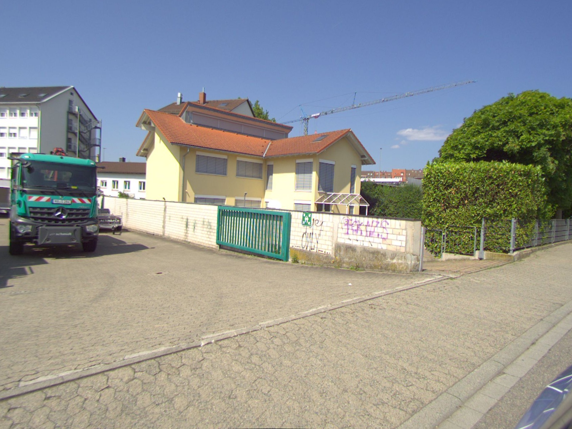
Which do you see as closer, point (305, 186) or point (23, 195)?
point (23, 195)

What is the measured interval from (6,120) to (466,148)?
222 feet

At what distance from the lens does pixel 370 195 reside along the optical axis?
34.1m

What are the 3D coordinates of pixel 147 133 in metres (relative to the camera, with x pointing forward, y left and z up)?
(31.33, 12.49, 7.02)

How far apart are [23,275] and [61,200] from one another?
361cm

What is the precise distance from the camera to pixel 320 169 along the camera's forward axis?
27.9 meters

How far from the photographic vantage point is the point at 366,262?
29.7ft

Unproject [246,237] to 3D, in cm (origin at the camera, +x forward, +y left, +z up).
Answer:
(1286, 146, -81)

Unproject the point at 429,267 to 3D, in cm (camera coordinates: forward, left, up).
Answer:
(924, -367, -132)

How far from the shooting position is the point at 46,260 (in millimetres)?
10341

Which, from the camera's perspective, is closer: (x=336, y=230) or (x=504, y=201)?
(x=336, y=230)

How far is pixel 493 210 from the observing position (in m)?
10.8

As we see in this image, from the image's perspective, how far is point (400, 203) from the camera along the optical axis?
103 feet

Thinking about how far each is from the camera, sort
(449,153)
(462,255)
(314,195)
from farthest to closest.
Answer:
(314,195) → (449,153) → (462,255)

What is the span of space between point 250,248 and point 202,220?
3.93m

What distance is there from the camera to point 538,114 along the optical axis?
38.9 feet

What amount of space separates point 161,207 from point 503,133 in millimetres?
15630

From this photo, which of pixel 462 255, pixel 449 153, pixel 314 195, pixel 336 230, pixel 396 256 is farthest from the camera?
pixel 314 195

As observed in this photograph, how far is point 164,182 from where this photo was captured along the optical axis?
28.0m

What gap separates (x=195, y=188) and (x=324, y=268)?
1970 cm

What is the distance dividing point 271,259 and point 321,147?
54.2 feet

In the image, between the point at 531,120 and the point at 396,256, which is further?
the point at 531,120

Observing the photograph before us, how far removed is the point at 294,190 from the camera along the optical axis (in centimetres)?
2904
